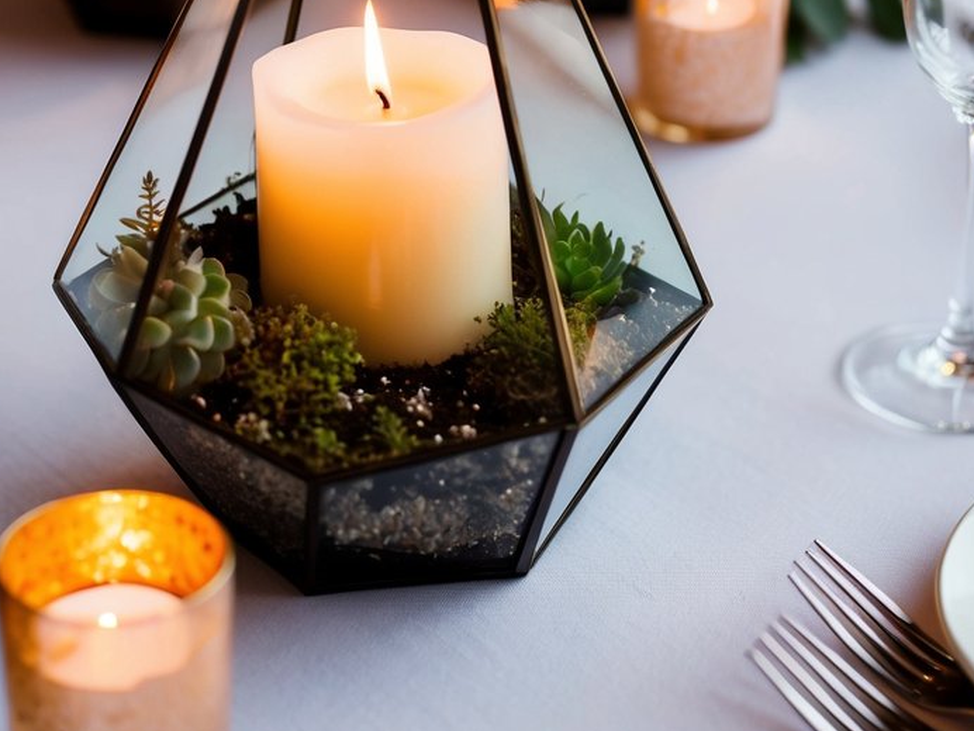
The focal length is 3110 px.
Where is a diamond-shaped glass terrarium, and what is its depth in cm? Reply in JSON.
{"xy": [384, 197], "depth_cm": 80.5}
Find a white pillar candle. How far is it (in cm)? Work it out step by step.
Location: (383, 189)
Opposite edges: (345, 27), (424, 359)
Apparent size = √((424 - 345)² + (359 - 27)²) = 341 px
Actual size ≈ 8.9 cm
Depth = focal length · actual size / apparent size = 3110 · 8.9 / 341 = 81.2 cm
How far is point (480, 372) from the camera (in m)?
0.805
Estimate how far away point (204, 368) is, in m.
0.802
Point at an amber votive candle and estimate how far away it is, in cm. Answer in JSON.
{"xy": [708, 17], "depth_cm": 101.0}
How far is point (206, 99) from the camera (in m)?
0.812
